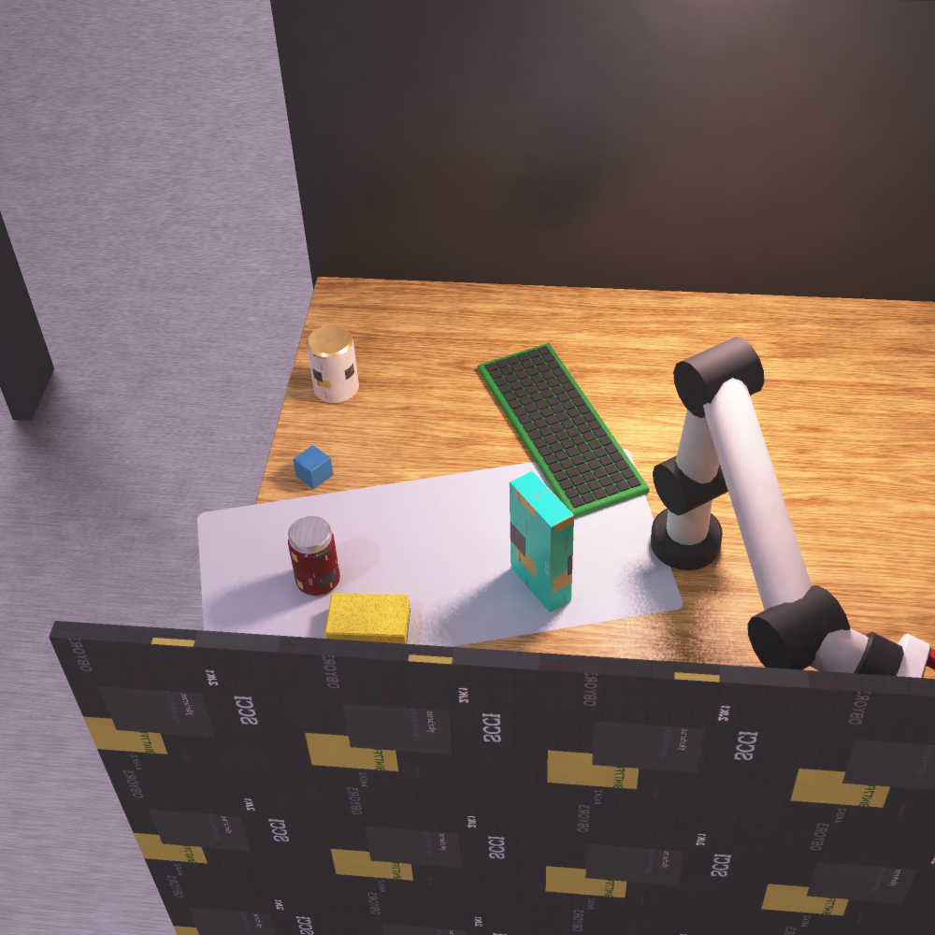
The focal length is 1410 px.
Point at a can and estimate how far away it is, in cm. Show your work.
Pixel: (333, 364)
Opposite edges: (327, 325), (338, 402)
Span in the image = sqrt((338 - 327)^2 + (402 - 325)^2) = 78 px
True span ≈ 12.6 cm
Distance from the camera = focal length * true span / span in the image = 1410 * 12.6 / 78 = 227.8 cm
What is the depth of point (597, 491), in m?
2.112
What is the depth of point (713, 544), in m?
2.012
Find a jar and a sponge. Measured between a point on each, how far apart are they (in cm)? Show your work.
Jar: pixel (313, 555), depth ≈ 194.9 cm
Sponge: pixel (368, 617), depth ≈ 194.7 cm
Gap in the image plane ≈ 11.5 cm
Depth gap = 194.9 - 194.7 = 0.2 cm
Distance = sqrt(gap in the image plane^2 + depth gap^2) = sqrt(11.5^2 + 0.2^2) = 11.5 cm
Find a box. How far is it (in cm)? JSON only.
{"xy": [541, 540], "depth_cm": 189.3}
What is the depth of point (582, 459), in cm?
215.7
